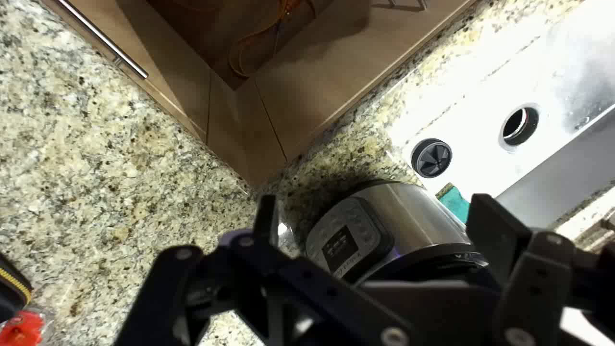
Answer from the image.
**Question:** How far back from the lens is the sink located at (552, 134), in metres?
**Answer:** Estimated at 0.776 metres.

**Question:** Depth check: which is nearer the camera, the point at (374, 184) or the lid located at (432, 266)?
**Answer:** Going with the lid located at (432, 266).

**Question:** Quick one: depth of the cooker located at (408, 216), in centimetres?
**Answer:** Estimated at 41.6 centimetres.

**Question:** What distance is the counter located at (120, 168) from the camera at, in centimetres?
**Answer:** Depth: 43.3 centimetres.

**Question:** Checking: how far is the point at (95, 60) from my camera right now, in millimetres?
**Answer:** Estimated at 376 millimetres.

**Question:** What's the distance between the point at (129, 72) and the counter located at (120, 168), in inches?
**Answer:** I'd say 4.6 inches.

